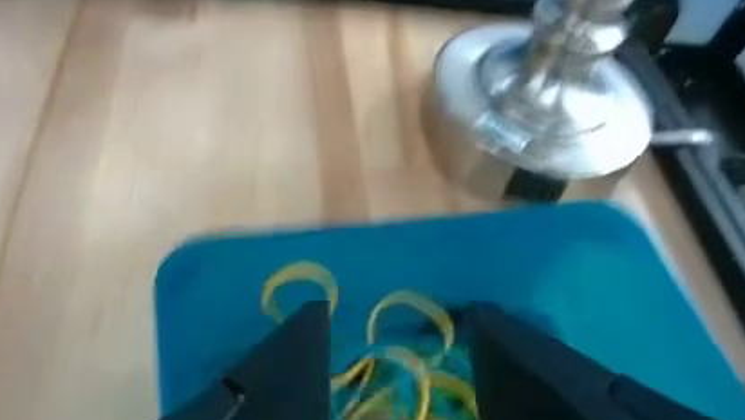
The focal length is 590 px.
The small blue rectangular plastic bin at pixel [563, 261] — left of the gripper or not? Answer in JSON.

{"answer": false}

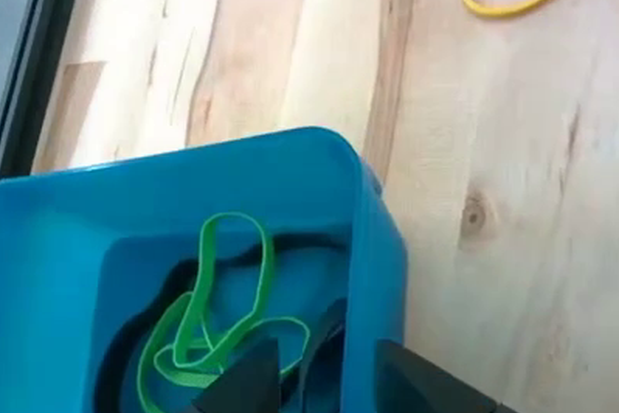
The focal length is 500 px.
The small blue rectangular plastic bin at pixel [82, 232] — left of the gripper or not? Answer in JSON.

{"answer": true}

